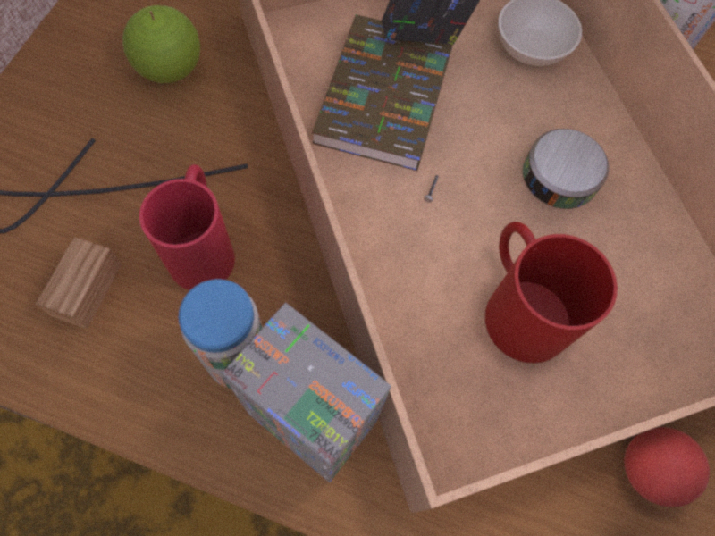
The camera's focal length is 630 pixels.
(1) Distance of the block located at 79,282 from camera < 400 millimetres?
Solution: No
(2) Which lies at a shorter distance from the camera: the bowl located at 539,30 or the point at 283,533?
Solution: The bowl located at 539,30
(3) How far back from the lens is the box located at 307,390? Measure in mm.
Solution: 429 millimetres
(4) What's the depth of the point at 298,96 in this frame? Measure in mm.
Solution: 722 millimetres
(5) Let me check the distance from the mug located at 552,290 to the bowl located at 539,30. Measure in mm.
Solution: 344 millimetres
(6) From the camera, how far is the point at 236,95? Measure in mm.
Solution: 722 millimetres
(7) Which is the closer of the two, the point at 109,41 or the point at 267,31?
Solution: The point at 267,31
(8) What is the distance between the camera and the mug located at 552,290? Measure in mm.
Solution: 632 millimetres
